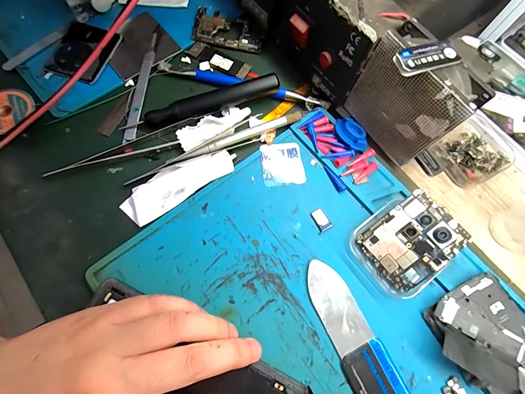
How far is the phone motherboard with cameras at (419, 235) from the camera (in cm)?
21.1
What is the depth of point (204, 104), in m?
0.238
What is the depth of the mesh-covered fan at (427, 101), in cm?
22.0
